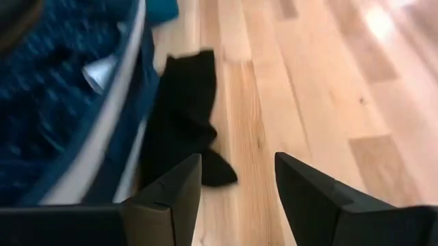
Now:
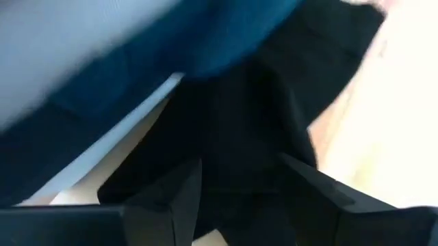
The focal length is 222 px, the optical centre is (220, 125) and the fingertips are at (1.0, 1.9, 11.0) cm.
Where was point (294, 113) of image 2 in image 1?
[199, 122]
